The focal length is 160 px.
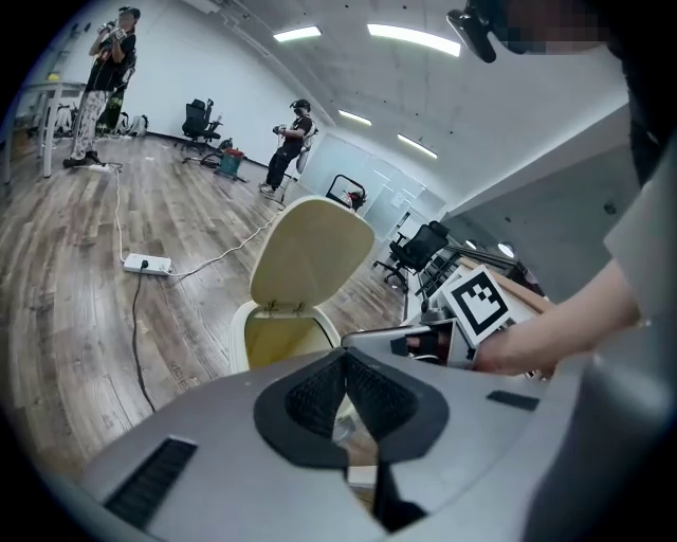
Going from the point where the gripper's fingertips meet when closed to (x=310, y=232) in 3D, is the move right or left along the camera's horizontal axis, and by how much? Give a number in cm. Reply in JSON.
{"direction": "left", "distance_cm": 5.2}

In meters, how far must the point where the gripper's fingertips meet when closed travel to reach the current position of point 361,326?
1.16

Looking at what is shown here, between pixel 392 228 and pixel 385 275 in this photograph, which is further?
pixel 392 228

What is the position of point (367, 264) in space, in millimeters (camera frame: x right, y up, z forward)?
(402, 73, 2435)

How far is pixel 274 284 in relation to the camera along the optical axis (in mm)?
261

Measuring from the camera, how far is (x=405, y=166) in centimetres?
453.0

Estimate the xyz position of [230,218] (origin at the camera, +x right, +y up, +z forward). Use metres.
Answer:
(-0.969, 0.437, 1.191)

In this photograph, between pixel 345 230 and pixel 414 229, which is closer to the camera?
pixel 345 230

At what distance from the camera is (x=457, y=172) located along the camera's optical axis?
12.740 ft

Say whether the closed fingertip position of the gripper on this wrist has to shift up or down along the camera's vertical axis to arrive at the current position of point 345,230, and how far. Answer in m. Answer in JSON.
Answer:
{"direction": "up", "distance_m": 0.113}

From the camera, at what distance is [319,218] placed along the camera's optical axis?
0.692 ft

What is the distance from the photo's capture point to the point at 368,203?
17.218ft

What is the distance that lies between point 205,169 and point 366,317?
2943 mm

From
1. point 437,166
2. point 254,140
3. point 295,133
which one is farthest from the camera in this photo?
point 437,166

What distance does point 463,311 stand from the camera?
0.564 ft

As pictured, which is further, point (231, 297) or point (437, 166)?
point (437, 166)

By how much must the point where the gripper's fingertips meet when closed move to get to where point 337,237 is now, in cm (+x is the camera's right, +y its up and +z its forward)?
(-1.4, 10.3, 13.8)

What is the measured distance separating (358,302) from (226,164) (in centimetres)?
264.9

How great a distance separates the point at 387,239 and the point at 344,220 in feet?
17.53

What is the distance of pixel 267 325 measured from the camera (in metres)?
0.30

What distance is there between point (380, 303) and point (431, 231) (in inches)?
60.19

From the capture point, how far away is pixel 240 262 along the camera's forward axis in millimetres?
902

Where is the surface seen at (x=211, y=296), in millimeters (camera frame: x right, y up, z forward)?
(-605, -131, 615)

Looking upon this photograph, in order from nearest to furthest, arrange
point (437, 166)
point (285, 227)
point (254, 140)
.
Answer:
point (285, 227) → point (254, 140) → point (437, 166)

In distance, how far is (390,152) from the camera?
4562 millimetres

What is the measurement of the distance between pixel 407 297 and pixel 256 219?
6.799 ft

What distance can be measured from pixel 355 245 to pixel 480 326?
22.4 cm
